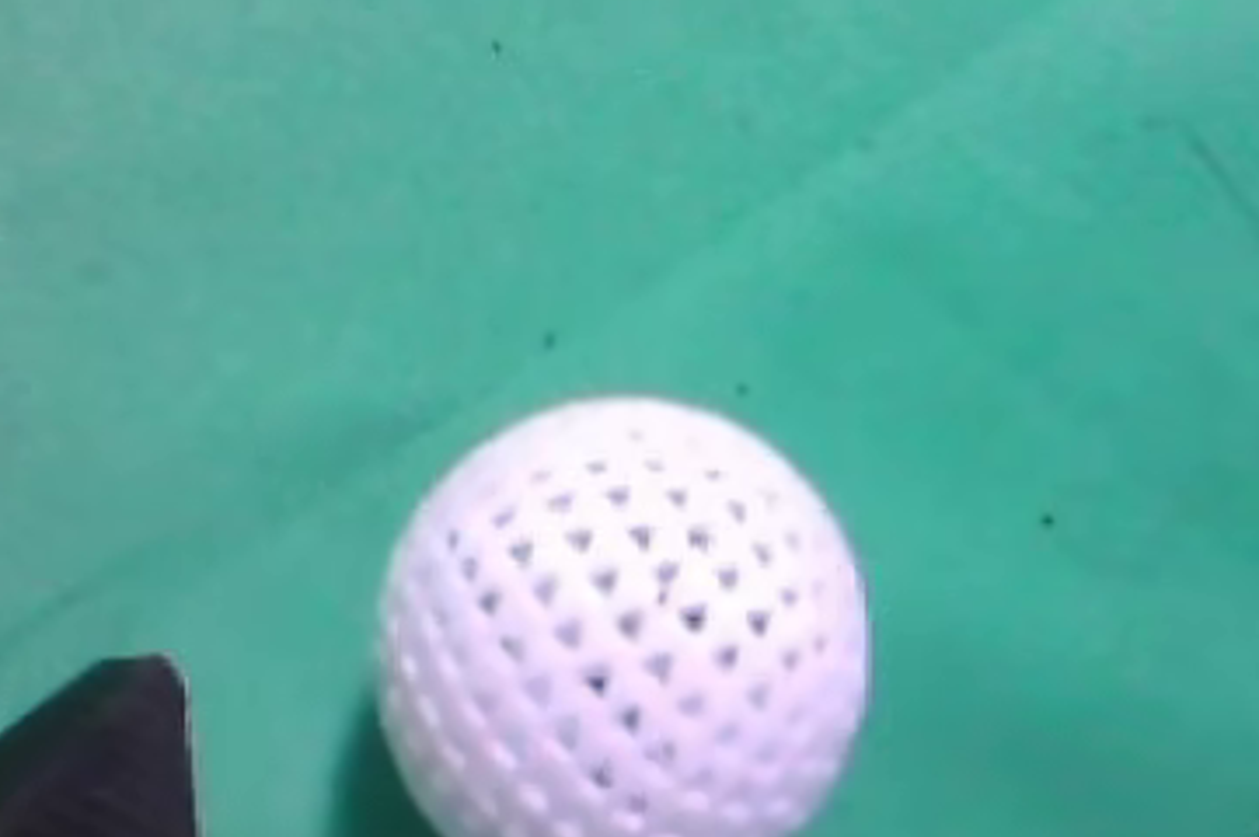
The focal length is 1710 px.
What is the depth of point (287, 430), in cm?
16.0
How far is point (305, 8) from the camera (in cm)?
16.3
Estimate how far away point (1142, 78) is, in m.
0.166
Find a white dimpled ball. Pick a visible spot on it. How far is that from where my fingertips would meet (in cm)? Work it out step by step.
Where the fingertips would meet: pixel (746, 791), depth ≈ 12.0 cm
White dimpled ball: pixel (626, 615), depth ≈ 12.2 cm
Forward = object depth - fingertip depth = 12.2 - 12.0 = 0.2 cm
Right of the fingertips ≈ -0.9 cm
Down from the fingertips ≈ -1.2 cm
Distance = √(forward² + right² + down²) = √(0.2² + (-0.9)² + (-1.2)²) = 1.5 cm
